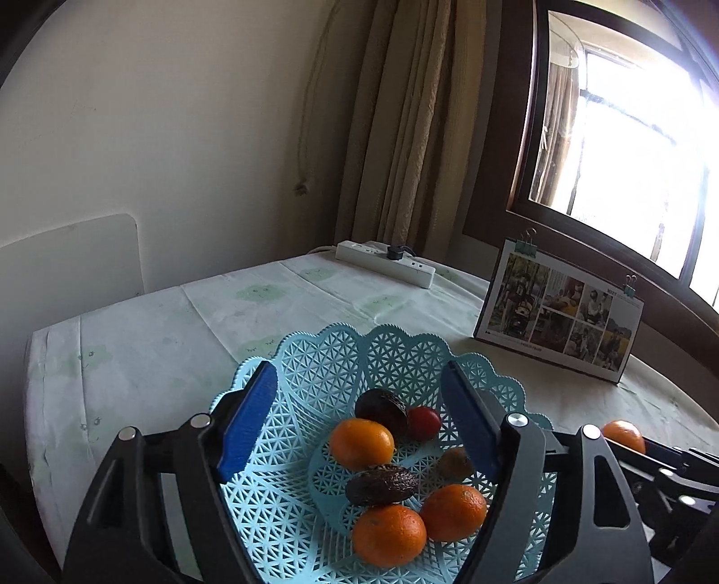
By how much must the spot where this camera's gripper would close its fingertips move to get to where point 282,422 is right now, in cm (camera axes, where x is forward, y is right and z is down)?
(3.8, -5.0, 5.2)

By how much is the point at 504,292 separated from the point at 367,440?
0.283m

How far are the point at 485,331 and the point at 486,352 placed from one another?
0.109 ft

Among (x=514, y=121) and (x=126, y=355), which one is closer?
(x=126, y=355)

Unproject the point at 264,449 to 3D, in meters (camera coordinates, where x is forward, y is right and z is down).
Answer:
(0.144, -0.057, 0.096)

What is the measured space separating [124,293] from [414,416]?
64.4 centimetres

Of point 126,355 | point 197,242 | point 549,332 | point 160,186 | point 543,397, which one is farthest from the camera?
point 197,242

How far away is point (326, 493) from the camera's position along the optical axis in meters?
0.141

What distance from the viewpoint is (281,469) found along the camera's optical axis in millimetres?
143

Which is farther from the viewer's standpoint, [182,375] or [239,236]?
[239,236]

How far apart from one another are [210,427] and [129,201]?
60.6 centimetres

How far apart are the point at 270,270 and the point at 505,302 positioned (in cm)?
35.4

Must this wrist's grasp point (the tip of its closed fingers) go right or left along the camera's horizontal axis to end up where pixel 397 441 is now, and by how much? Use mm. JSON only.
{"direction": "right", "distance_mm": 31}

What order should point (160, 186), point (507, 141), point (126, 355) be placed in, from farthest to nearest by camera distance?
point (507, 141) → point (160, 186) → point (126, 355)

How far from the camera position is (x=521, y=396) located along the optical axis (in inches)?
6.92

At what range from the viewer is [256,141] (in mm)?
592

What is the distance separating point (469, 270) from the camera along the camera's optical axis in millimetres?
835

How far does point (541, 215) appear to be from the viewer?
2.383 feet

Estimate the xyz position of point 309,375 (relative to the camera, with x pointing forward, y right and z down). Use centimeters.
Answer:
(20.0, -3.5, 6.1)

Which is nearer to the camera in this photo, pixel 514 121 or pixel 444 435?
pixel 444 435

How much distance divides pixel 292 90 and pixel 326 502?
2.721 feet

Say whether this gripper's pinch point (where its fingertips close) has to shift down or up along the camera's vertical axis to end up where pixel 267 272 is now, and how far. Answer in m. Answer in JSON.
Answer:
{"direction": "up", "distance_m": 0.070}

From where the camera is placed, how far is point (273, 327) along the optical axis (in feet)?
0.961

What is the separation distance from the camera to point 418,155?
65.8 centimetres

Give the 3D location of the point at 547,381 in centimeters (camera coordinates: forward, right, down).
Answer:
(28.4, 24.7, 11.3)

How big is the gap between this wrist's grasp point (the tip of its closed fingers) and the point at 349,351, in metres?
0.090

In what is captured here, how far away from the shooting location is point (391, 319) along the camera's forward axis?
1.171ft
